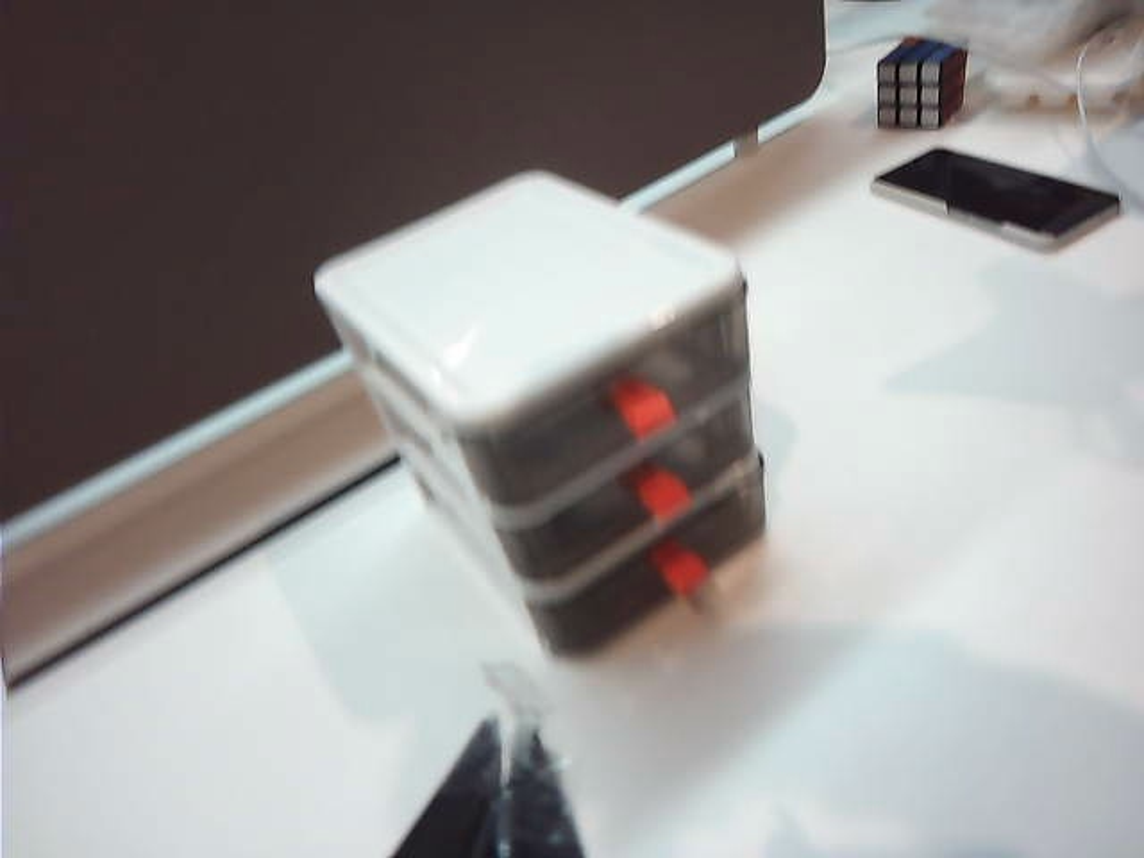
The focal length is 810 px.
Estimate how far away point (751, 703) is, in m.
0.340
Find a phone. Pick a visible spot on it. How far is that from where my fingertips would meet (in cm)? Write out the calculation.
Where the fingertips would meet: at (507, 756), depth ≈ 9.5 cm
Phone: at (1034, 210), depth ≈ 56.3 cm
Ahead = object depth - fingertip depth = 56.3 - 9.5 = 46.8 cm
Right of the fingertips ≈ 31.8 cm
Down from the fingertips ≈ -19.1 cm
Distance = √(ahead² + right² + down²) = √(46.8² + 31.8² + (-19.1)²) = 59.7 cm
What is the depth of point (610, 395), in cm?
29.3
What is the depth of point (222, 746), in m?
0.379
